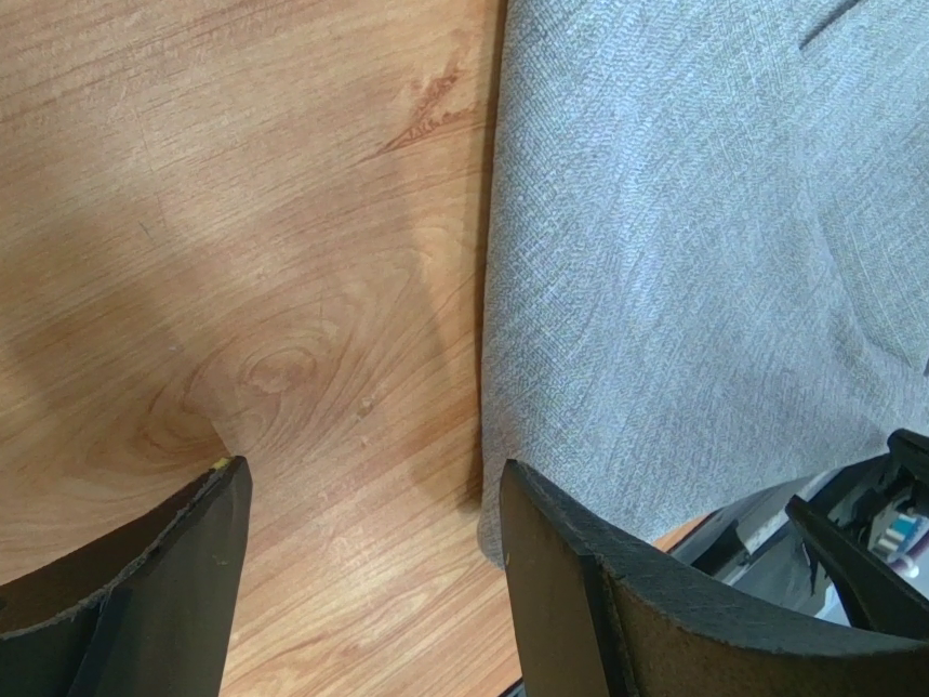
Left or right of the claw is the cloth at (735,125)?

right

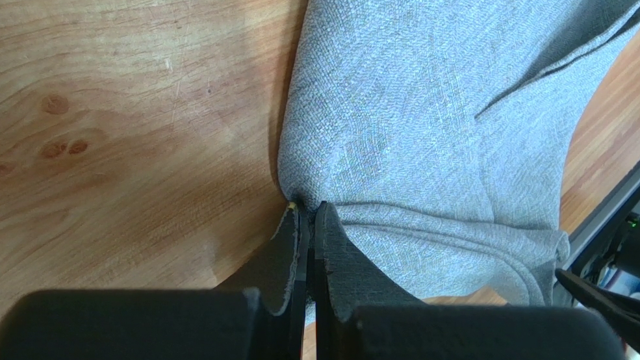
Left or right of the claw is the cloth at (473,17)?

right

